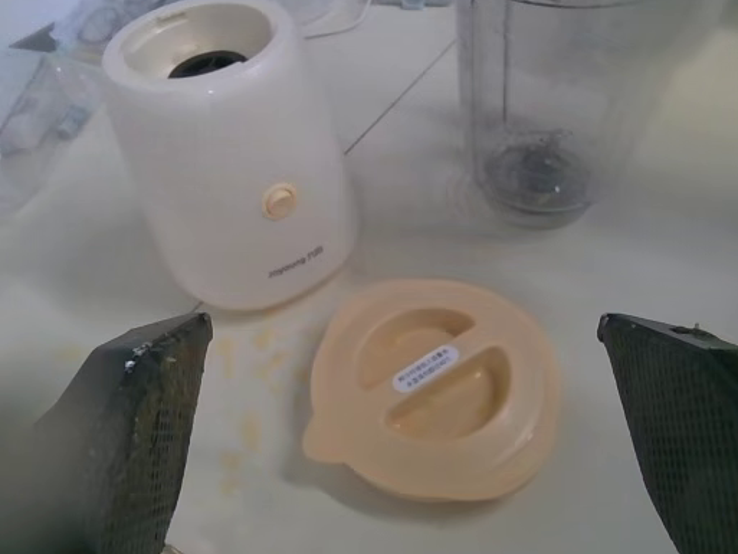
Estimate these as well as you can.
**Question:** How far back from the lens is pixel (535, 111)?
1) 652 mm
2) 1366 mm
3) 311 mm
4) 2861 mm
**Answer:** 3

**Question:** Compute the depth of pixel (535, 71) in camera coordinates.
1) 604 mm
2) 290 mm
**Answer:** 2

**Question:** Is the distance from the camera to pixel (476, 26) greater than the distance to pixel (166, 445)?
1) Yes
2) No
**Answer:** 1

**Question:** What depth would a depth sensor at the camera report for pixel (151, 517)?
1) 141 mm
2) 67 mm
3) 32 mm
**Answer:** 2

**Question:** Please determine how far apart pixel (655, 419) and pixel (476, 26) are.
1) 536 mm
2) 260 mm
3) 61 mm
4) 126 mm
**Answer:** 2

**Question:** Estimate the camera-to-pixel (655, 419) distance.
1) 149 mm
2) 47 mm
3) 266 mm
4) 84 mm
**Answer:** 4

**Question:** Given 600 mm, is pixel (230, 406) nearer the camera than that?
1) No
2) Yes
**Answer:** 2

